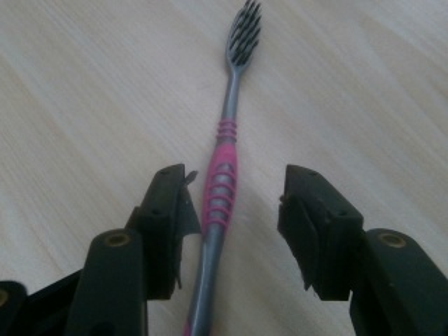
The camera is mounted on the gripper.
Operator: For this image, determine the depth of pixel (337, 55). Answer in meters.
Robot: 0.149 meters
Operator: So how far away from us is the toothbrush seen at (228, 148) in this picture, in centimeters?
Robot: 13.1 centimeters
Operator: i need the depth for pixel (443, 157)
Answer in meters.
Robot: 0.141 meters
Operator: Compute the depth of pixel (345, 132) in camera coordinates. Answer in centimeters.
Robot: 14.2 centimeters
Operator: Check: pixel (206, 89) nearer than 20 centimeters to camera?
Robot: yes
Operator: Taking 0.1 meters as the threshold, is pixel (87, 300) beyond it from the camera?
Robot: no
